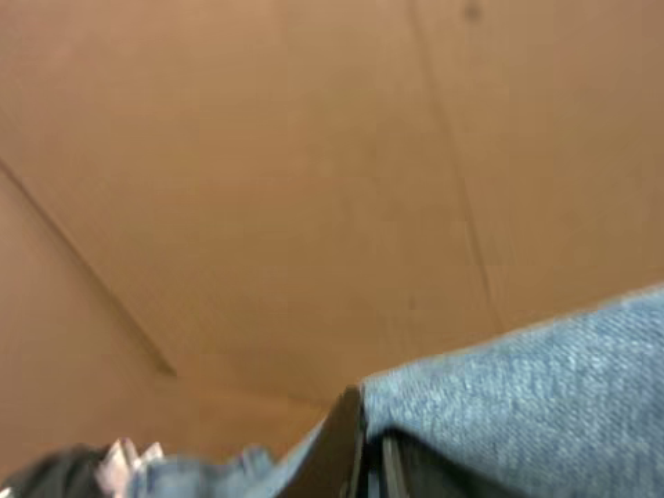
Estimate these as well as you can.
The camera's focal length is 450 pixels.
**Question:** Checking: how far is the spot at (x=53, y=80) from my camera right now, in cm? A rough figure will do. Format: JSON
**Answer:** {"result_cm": 67}

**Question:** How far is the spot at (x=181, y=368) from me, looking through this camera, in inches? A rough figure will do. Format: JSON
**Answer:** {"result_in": 42}

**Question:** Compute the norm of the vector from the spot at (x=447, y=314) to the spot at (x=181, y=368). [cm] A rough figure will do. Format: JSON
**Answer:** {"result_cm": 74}

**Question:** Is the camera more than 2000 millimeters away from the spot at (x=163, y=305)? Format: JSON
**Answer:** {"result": false}

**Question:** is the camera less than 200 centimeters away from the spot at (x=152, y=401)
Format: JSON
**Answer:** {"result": true}

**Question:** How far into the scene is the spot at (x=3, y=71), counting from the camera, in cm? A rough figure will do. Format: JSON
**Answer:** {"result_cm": 73}

